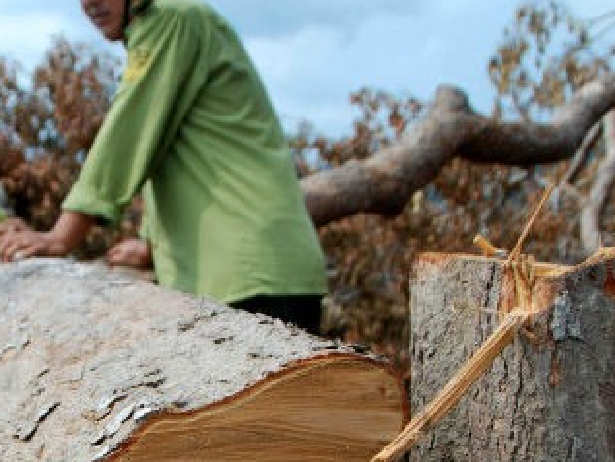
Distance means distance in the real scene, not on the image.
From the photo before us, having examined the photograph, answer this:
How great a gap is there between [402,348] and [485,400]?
3.97 meters

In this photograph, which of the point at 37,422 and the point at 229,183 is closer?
the point at 37,422

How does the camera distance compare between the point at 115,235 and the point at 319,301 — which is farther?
the point at 115,235

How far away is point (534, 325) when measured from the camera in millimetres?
1508

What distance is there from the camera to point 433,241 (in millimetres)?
5783

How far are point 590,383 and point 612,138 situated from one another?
17.0 feet

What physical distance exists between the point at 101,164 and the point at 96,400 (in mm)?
1428

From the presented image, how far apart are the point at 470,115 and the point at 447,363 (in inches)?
136

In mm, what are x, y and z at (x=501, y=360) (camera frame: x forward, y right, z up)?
(1561, 282, -189)

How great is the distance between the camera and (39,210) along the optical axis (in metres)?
5.52

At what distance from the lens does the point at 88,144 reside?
567 cm

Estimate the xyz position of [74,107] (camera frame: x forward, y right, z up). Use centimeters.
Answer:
(570, -128, 68)

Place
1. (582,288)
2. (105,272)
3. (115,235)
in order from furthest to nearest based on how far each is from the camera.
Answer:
(115,235), (105,272), (582,288)

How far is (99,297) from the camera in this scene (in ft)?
7.51

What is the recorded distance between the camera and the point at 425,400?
1733 millimetres

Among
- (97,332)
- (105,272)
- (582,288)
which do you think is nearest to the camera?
(582,288)

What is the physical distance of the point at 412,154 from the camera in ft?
15.4

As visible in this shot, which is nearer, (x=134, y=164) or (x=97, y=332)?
(x=97, y=332)

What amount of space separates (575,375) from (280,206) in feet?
4.80

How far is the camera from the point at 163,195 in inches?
120

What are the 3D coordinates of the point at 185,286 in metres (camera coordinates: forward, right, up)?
(2.92, -0.34, -0.16)

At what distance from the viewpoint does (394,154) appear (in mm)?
4667

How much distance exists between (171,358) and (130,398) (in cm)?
16
